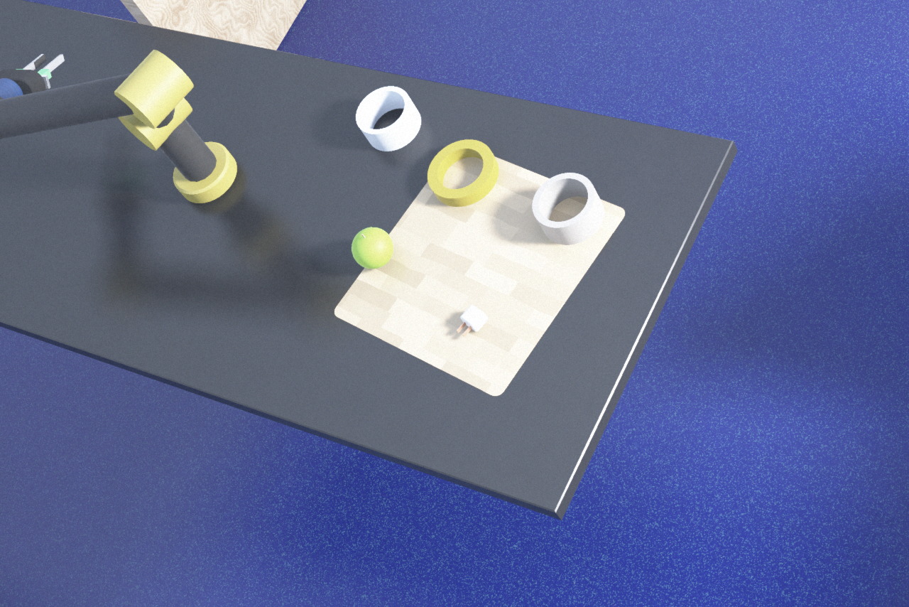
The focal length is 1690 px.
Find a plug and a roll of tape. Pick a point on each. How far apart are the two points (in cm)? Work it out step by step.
Plug: at (472, 320), depth ≈ 246.6 cm
Roll of tape: at (474, 188), depth ≈ 258.7 cm
Gap in the image plane ≈ 20.0 cm
Depth gap = 258.7 - 246.6 = 12.1 cm
Distance = √(gap in the image plane² + depth gap²) = √(20.0² + 12.1²) = 23.4 cm
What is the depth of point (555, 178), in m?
2.508
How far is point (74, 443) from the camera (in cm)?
369.7
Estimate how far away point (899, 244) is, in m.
3.209
